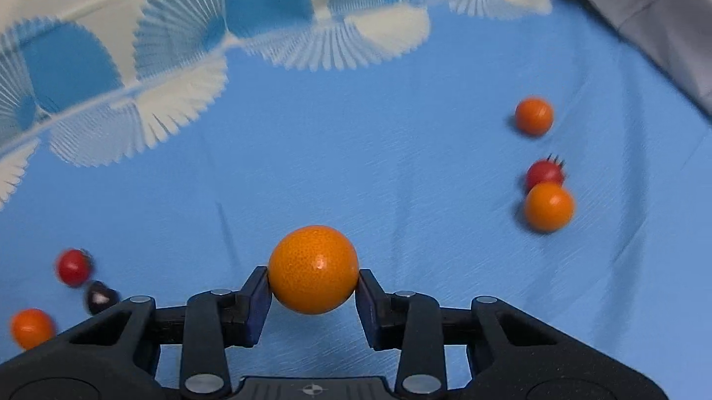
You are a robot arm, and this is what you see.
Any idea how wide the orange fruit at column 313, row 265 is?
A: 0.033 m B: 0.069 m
A
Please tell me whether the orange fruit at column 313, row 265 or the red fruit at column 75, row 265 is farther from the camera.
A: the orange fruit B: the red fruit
B
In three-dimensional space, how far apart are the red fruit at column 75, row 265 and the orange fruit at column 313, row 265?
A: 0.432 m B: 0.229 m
B
